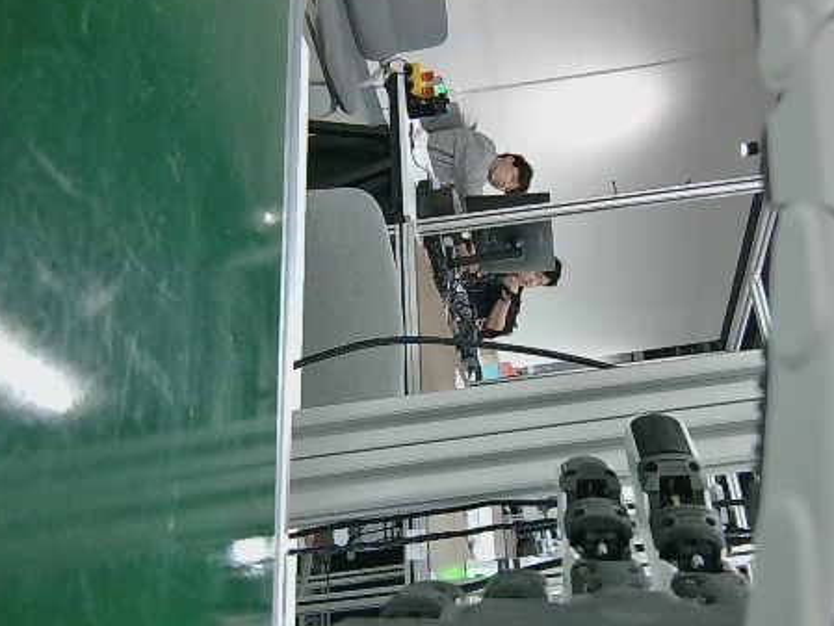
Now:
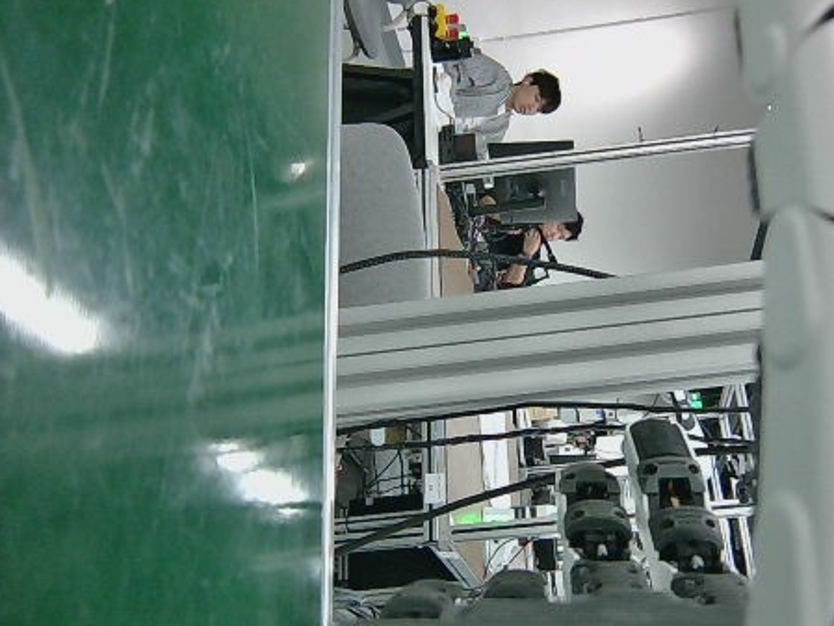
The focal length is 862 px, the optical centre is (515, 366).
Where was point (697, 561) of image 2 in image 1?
on the gripper
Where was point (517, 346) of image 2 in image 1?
[482, 445]
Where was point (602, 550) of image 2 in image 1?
on the gripper
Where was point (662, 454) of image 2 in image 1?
on the gripper
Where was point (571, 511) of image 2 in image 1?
on the gripper
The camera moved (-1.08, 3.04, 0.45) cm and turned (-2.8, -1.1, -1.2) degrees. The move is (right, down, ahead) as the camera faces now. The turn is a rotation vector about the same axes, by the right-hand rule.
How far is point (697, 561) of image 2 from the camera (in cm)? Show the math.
Same point in image 1: it moves with the camera, so can't triangulate
Depth by eye ~ 21.3 cm
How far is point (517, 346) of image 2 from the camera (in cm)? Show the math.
Same point in image 1: (482, 445)
Lens distortion: small
Corrected for the turn = (482, 445) rotated by (2.8, 1.1, 1.2) degrees = (497, 402)
Parallax in y = 402 - 346 = 56 px
Pixels from centre = 402 - 366 = 36 px
Depth = (focal length * move down - pixels from centre * move ahead) / parallax = (862 * 3.04 - 36 * 0.45) / 56 = (2620.48 - 16.2) / 56 = 2604.28 / 56 = 46.5 cm
